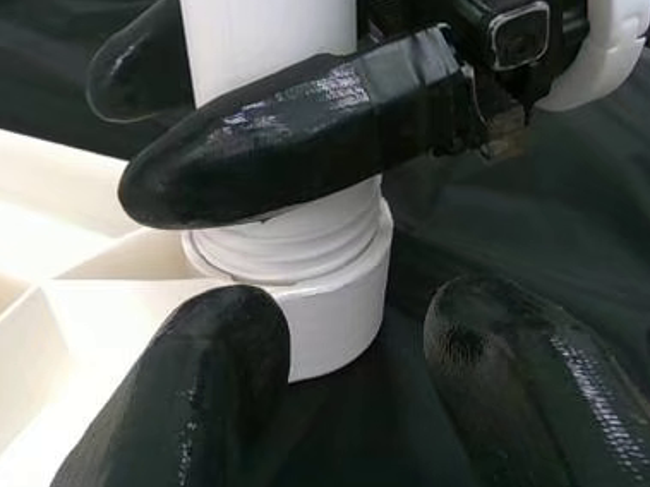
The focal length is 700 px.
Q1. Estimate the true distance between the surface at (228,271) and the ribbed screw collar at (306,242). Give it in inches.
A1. 0.8 in.

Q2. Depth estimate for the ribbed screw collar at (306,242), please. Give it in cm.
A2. 15.5 cm.

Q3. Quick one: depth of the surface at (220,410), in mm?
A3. 68 mm.

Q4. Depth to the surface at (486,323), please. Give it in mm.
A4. 80 mm.

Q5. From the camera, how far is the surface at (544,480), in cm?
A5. 6.3 cm.

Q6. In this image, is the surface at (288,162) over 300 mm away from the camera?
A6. No.

